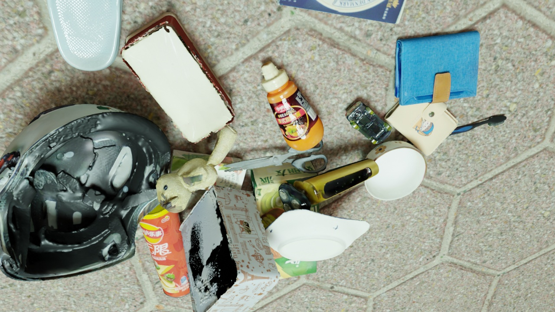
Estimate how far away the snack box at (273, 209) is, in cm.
74.6
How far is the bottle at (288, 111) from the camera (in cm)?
62.1
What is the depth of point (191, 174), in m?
0.559
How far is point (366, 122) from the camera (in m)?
0.656
